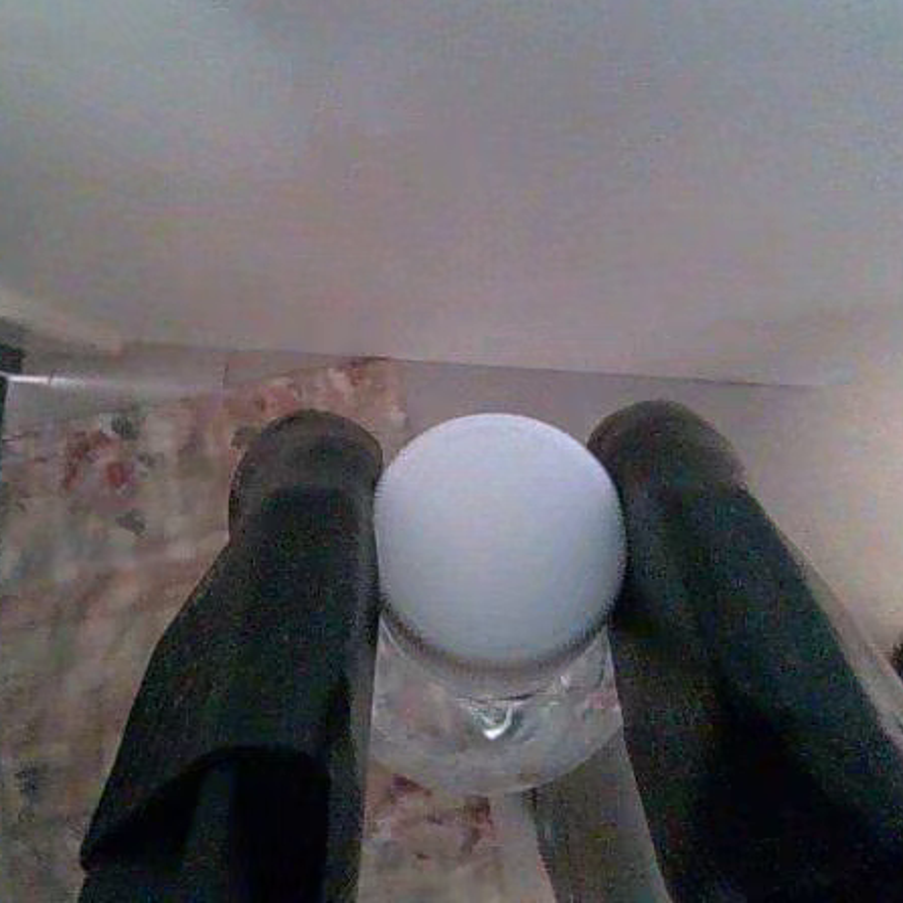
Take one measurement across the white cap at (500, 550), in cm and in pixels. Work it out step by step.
Actual span ≈ 2.6 cm
Opposite edges: (487, 416), (513, 668)
Span in the image = √((513 - 487)² + (668 - 416)²) = 253 px
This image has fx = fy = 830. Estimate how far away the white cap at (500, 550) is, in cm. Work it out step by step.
Distance from the camera = focal length × actual span / span in the image = 830 × 2.6 / 253 = 8.5 cm
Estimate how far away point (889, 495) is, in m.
0.613
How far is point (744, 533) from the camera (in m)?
0.068
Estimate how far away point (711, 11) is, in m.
0.149
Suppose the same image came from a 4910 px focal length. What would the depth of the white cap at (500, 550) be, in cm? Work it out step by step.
Distance from the camera = focal length × actual span / span in the image = 4910 × 2.6 / 253 = 50.5 cm
